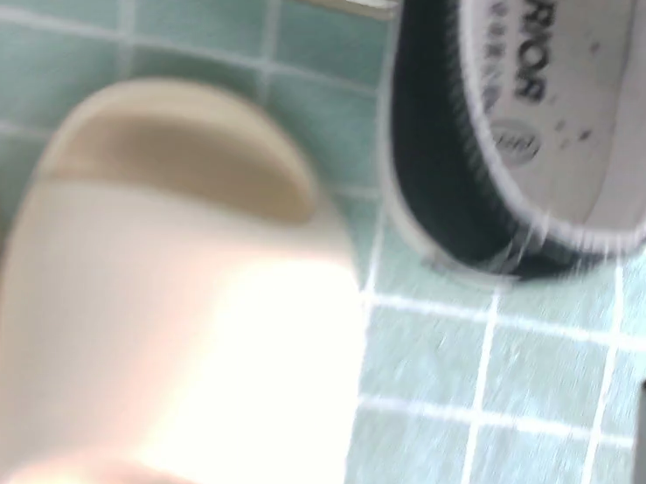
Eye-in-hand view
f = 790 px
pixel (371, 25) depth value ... 28.3 centimetres
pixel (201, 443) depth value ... 22.0 centimetres
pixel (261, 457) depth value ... 22.6 centimetres
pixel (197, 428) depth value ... 22.1 centimetres
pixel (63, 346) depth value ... 22.7 centimetres
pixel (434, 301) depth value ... 28.3 centimetres
